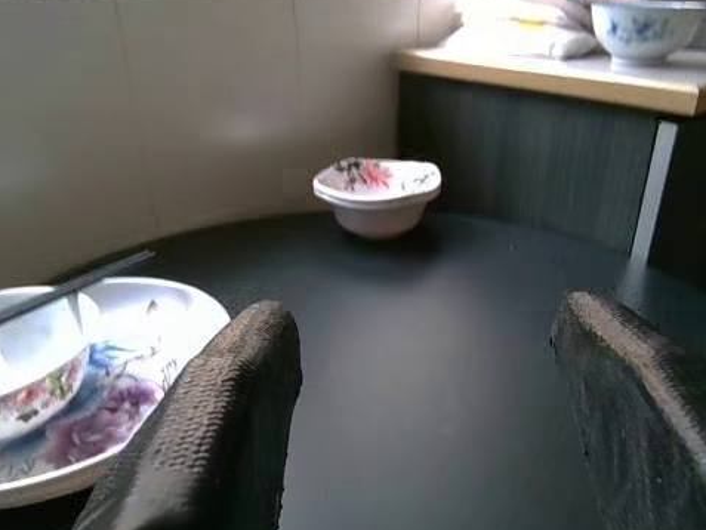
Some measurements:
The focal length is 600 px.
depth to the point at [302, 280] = 20.8 inches
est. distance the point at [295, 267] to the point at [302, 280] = 1.1 inches
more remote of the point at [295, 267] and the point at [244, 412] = the point at [295, 267]
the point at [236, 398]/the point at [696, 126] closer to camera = the point at [236, 398]
